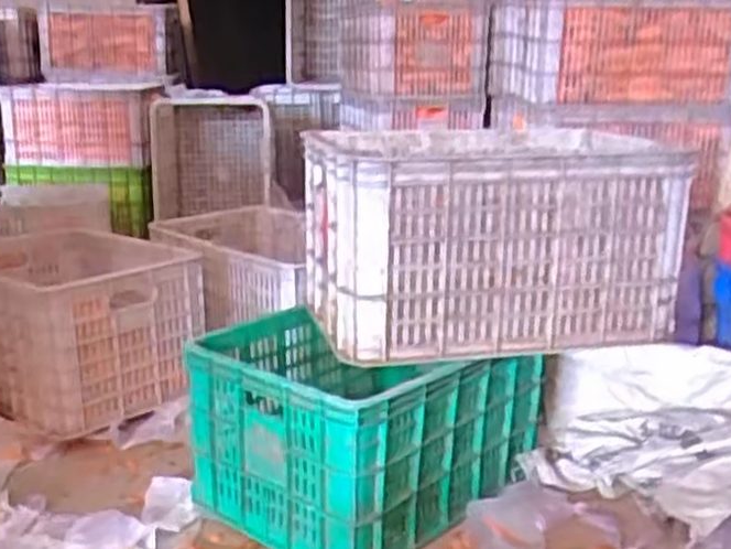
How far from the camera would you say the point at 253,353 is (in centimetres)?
135.6

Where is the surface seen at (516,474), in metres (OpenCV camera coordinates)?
(0.233, 0.308, 1.351)

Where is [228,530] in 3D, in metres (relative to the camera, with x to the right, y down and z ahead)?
(-0.191, 0.357, 1.206)

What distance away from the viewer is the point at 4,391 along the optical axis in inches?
61.87

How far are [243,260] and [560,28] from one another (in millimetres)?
916

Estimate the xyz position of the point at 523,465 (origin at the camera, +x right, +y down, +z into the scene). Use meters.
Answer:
(0.244, 0.296, 1.358)

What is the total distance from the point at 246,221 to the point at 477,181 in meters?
0.963

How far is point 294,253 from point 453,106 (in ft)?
2.097

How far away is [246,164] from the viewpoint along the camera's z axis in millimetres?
2815

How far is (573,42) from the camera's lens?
198.0cm

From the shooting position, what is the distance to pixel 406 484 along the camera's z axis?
45.25 inches

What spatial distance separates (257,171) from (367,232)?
1.750 meters

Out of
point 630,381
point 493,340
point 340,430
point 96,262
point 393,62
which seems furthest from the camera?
point 393,62

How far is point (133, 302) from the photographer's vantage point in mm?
1558

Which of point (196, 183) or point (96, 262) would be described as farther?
point (196, 183)

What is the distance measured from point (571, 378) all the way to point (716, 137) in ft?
2.914

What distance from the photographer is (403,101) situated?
2399 millimetres

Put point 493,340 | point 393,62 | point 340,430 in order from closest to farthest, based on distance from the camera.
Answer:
1. point 340,430
2. point 493,340
3. point 393,62

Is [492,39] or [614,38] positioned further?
[492,39]

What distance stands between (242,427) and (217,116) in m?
1.679

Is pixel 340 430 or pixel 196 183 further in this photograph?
pixel 196 183

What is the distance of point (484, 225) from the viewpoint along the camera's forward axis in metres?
1.160

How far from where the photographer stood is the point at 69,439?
1.479 metres
